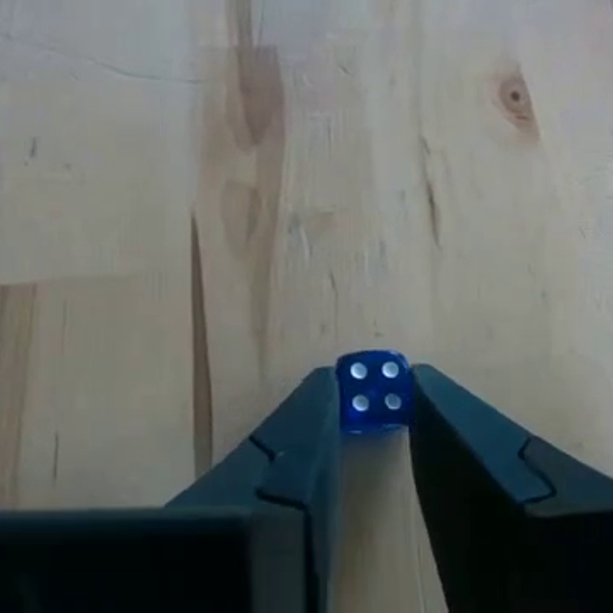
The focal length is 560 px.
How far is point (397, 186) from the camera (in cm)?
13.3
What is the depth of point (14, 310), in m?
0.116
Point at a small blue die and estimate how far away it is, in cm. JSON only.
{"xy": [370, 395], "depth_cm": 10.4}
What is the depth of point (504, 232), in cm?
13.0
